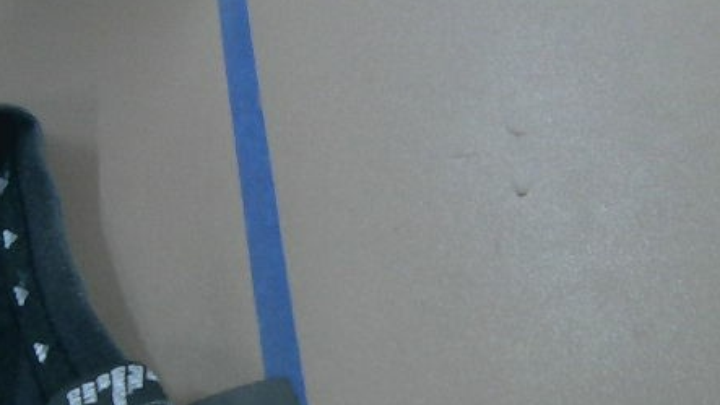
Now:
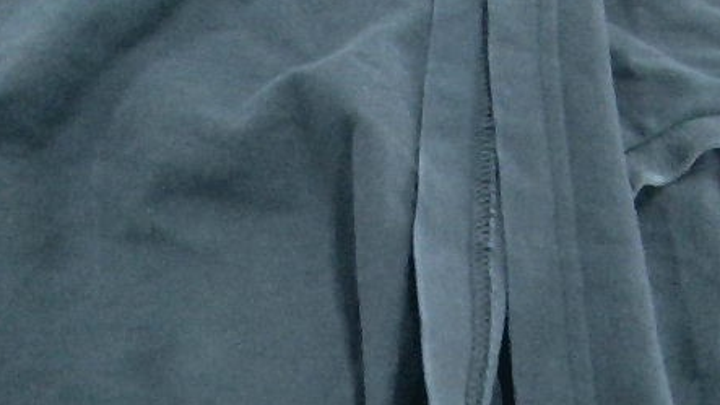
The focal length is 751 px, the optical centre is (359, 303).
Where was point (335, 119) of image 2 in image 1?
out of view
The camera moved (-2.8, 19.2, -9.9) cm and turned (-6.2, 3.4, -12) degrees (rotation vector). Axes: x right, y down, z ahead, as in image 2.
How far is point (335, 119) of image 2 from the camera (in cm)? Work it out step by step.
In image 1: out of view, so can't triangulate
Depth ≈ 22.9 cm
